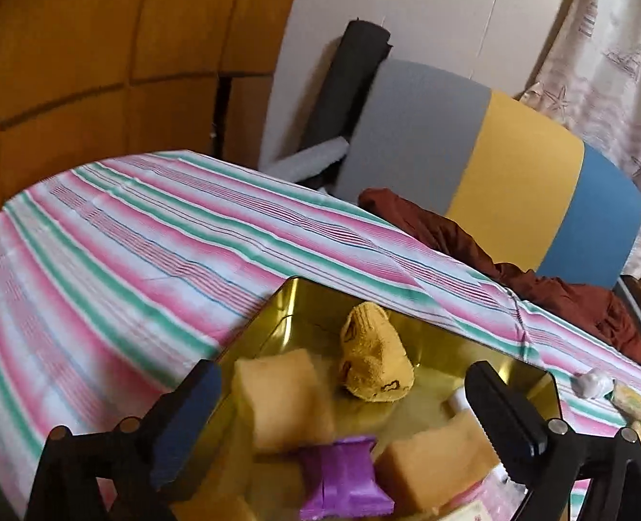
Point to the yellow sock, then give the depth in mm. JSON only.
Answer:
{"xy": [376, 360], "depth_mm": 193}

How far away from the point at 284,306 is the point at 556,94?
1.208 metres

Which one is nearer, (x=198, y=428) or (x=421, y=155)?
(x=198, y=428)

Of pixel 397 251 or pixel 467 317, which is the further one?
pixel 397 251

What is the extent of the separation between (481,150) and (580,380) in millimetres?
735

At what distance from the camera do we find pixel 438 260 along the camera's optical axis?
40.1cm

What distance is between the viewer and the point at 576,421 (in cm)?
20.7

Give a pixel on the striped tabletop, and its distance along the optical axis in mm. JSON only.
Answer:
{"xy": [119, 247], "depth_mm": 314}

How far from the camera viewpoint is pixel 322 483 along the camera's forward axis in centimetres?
13.7

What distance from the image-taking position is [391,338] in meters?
0.210

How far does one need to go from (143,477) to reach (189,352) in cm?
20.0

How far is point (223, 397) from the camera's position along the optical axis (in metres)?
0.198

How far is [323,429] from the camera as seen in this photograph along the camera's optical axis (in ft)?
0.562

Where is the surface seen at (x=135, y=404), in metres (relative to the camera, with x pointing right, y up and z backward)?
(-0.148, -0.110, -0.178)

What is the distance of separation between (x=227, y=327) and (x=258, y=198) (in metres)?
0.260

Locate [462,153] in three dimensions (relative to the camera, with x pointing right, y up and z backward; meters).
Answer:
(0.432, 0.336, -0.795)

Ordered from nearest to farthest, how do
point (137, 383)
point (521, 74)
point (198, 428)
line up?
point (198, 428) < point (137, 383) < point (521, 74)

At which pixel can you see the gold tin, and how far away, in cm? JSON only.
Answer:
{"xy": [297, 298], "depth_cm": 26.9}

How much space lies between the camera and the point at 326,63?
41.66 inches

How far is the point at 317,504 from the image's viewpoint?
0.421 ft
